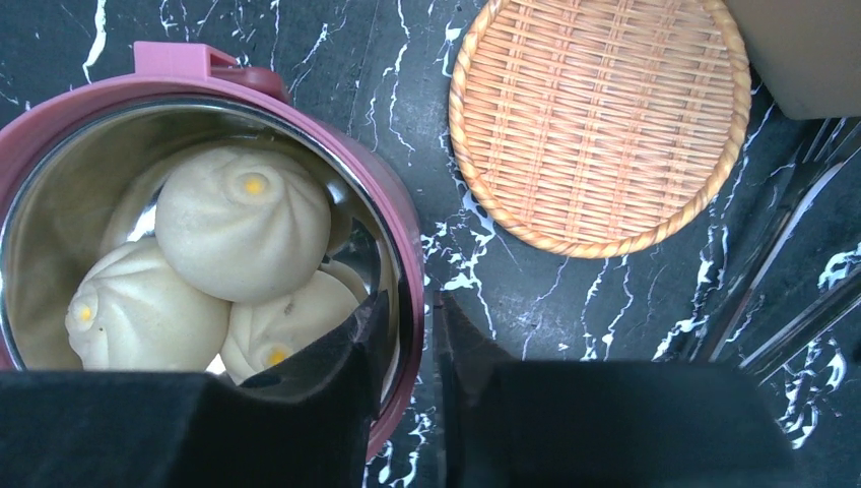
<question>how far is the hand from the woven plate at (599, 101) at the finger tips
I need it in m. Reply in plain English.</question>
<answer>The gap from the gripper tips to the woven plate is around 0.196 m.</answer>
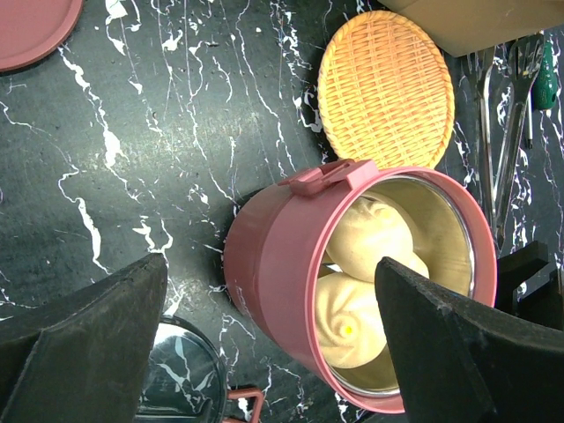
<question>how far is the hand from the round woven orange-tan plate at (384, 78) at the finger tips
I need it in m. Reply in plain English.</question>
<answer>The gap from the gripper tips to the round woven orange-tan plate is around 0.320 m.</answer>
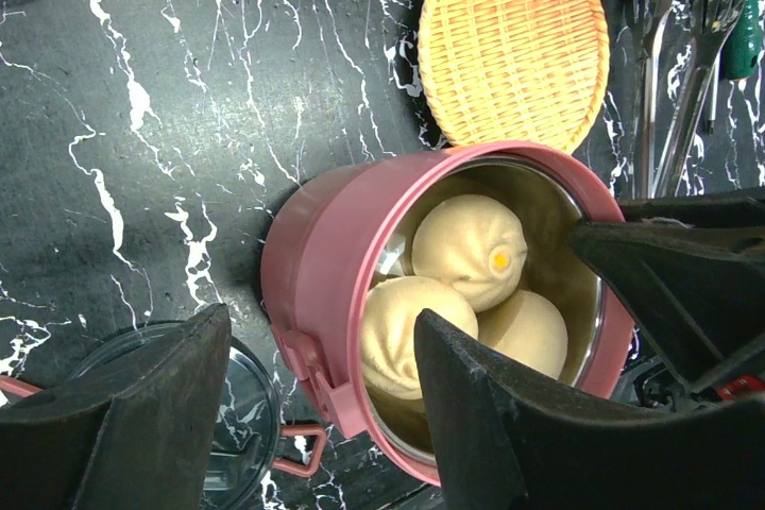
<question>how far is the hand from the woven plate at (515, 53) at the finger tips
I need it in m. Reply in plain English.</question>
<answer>The gap from the gripper tips to the woven plate is around 0.307 m.</answer>
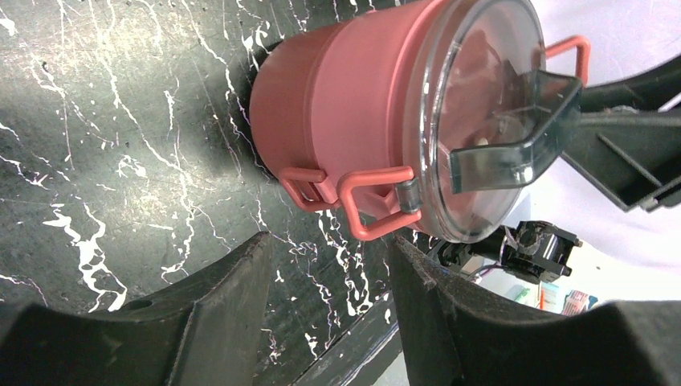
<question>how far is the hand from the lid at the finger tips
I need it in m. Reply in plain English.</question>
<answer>The gap from the gripper tips to the lid is around 0.118 m.</answer>
